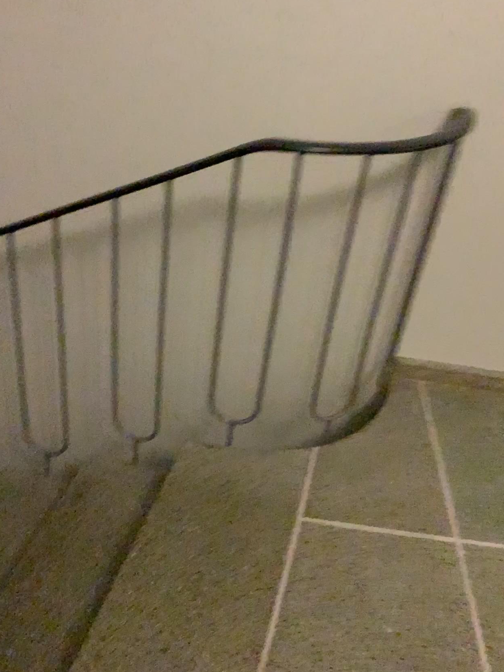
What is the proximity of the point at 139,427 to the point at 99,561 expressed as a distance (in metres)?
0.85

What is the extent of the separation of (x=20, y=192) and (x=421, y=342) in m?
1.42

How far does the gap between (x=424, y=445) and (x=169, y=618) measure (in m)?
0.96

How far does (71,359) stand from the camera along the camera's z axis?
2.37 metres

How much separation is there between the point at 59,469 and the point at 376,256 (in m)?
1.27

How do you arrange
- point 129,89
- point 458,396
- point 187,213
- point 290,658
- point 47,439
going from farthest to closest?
1. point 47,439
2. point 458,396
3. point 187,213
4. point 129,89
5. point 290,658

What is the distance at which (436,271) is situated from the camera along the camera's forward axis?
2074 mm

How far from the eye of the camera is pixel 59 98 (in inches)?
72.7

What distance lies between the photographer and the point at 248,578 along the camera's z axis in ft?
5.01

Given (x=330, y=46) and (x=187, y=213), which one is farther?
(x=187, y=213)

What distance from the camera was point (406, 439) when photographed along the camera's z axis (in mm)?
2067

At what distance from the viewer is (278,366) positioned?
2273 mm

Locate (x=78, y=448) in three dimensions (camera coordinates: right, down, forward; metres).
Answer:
(-0.66, 0.43, 2.46)

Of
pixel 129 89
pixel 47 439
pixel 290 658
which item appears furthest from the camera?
pixel 47 439

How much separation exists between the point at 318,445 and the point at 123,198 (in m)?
0.98

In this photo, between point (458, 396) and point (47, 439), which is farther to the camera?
point (47, 439)

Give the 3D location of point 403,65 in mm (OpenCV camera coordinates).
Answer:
(408, -729, 1722)

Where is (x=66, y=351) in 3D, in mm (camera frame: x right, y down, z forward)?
(-680, 55, 2354)

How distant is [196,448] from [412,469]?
2.09 ft

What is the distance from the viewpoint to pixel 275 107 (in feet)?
5.96

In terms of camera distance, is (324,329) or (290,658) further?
(324,329)

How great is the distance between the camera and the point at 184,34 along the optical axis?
172 centimetres

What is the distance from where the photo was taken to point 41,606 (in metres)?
1.61
